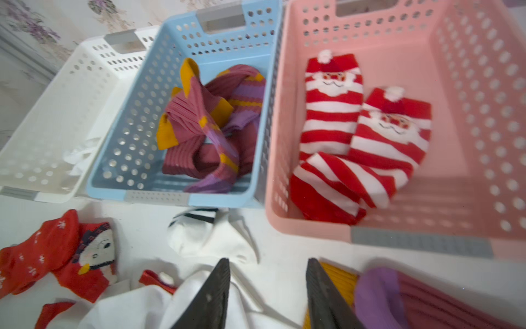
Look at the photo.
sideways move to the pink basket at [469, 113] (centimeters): right 22.3
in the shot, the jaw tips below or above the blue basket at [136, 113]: below
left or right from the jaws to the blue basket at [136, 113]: left
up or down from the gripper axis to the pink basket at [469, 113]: up
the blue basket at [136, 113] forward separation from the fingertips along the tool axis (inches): 8.2
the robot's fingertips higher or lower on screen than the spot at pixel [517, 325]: higher
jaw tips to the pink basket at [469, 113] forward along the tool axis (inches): 5.6
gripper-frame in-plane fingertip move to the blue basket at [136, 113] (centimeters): left 19.1; up 2.8
